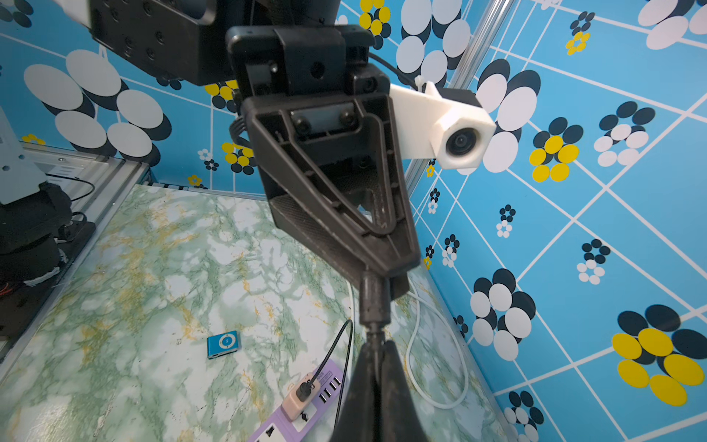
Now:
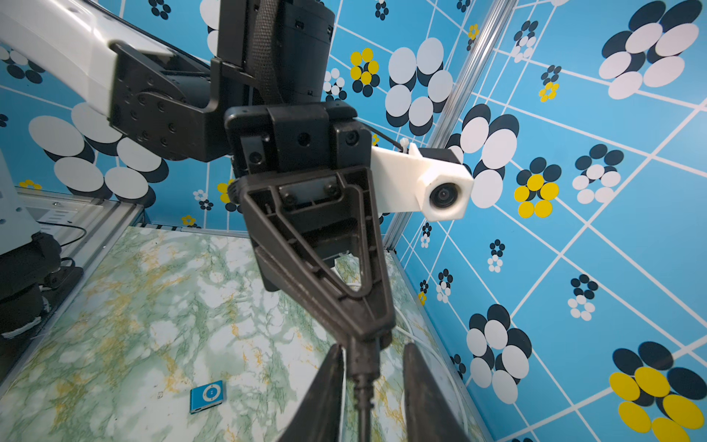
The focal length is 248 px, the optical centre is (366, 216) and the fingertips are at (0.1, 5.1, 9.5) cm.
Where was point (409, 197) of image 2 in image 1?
[425, 143]
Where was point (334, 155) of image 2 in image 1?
[350, 82]
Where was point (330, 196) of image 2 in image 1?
[346, 127]
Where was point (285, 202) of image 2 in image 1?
[299, 129]
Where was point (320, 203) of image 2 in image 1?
[336, 133]
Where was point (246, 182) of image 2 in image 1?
[253, 105]
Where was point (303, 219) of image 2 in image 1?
[319, 151]
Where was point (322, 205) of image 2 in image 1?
[338, 136]
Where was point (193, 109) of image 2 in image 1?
[185, 18]
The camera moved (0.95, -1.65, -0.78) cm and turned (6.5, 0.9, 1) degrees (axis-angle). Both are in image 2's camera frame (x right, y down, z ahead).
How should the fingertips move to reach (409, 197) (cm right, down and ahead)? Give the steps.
In image 1: (425, 143)
Lens distortion: small, but non-square pixels can throw off triangulation
Depth ≈ 16.9 cm
Right of the camera = (x - centre x) · depth / focal length = (409 - 366) · 16.9 / 248 = 2.9 cm
Down from the camera = (y - centre y) · depth / focal length = (197 - 216) · 16.9 / 248 = -1.3 cm
Offset = (right, down, depth) - fingertips = (2.9, -1.3, 16.9) - (0.1, 5.1, 9.5) = (2.8, -6.4, 7.4) cm
Between the fingers? no
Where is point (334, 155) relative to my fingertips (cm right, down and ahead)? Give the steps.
In image 1: (350, 82)
Lens distortion: small
Corrected for the turn = (350, 82) rotated by (-6.5, -0.9, -1) degrees = (345, 117)
Disparity in y = 117 - 155 = -38 px
Pixels from centre = 117 - 216 = -99 px
Depth = (focal length · move down - pixels from centre · move ahead) / disparity = (248 · (-1.65) - (-99) · (-0.78)) / (-38) = (-409.2 - 77.22) / (-38) = -486.42 / (-38) = 12.8 cm
Right of the camera ≈ -1.7 cm
Down from the camera ≈ -2.9 cm
Offset = (right, down, depth) - fingertips = (-1.7, -2.9, 12.8) - (0.1, 5.1, 9.5) = (-1.8, -8.0, 3.3) cm
Between the fingers? no
